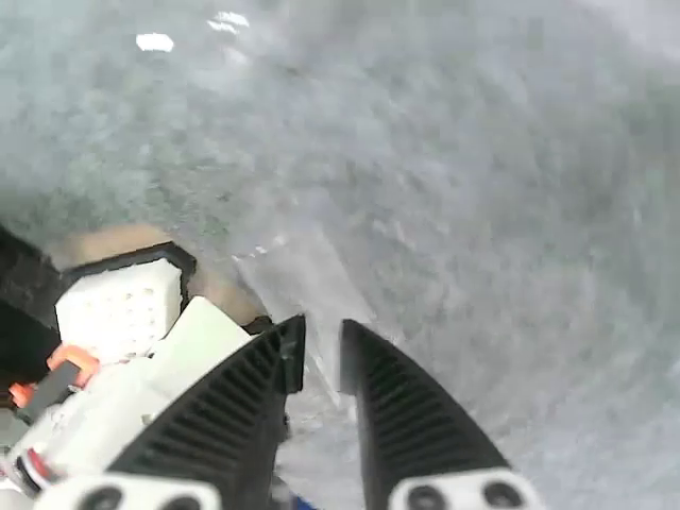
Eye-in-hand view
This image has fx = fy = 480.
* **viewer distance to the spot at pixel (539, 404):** 22cm
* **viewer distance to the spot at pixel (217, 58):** 16cm
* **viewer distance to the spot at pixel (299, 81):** 16cm
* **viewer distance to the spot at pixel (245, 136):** 18cm
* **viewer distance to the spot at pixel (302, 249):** 20cm
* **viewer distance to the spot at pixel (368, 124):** 17cm
